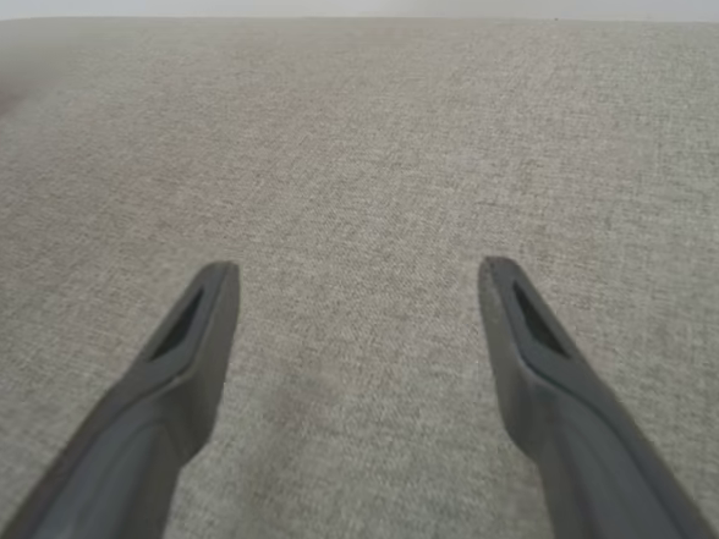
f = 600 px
The distance from the camera to pixel (171,3) minus the distance to pixel (515,518) comes out to 455mm.
By my estimate, pixel (544,115) is 206mm from the camera.
Between pixel (691,177) and pixel (115,150), the one that comes first in depth is pixel (691,177).
The range from the camera to pixel (624,125) is 196mm.
